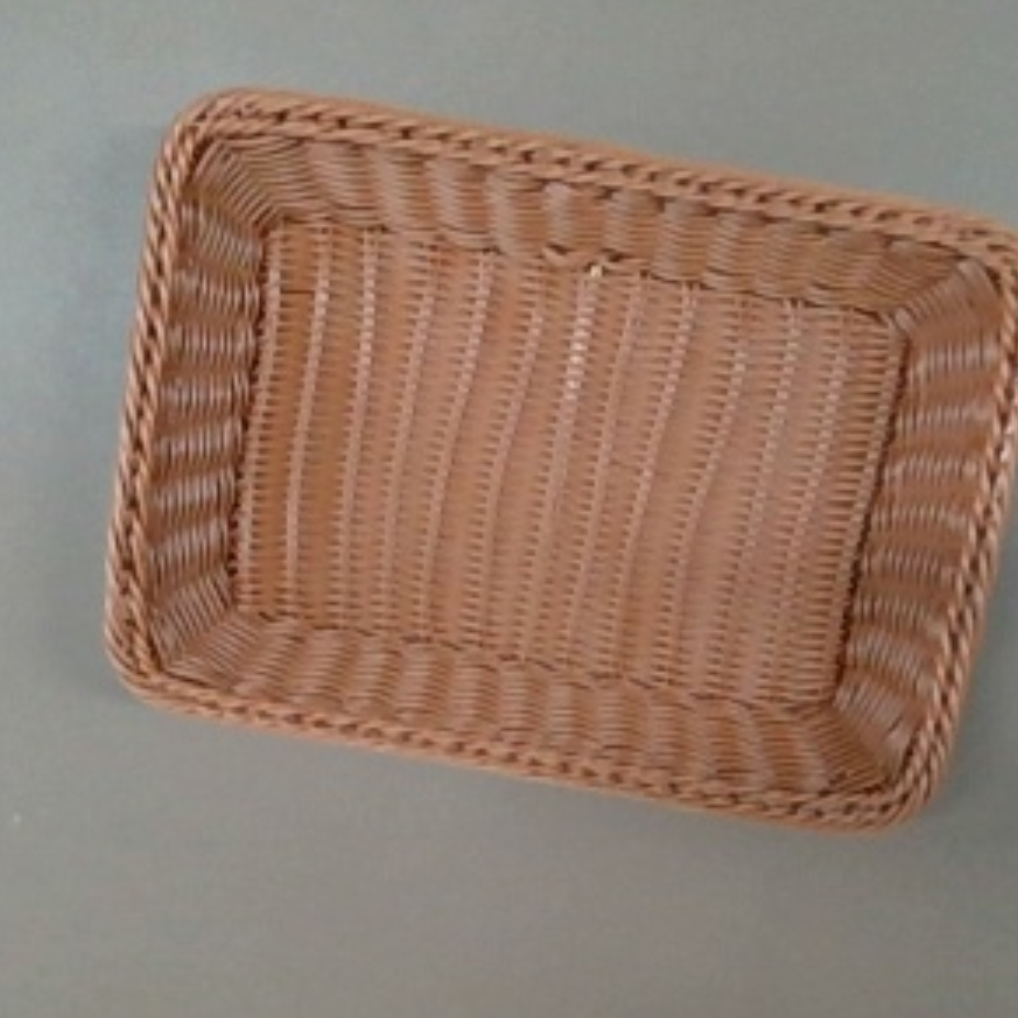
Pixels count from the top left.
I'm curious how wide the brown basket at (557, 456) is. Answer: Maybe 9.6 inches.
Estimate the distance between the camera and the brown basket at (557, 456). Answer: Around 23.1 inches.
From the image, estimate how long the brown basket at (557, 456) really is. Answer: 13.5 inches.
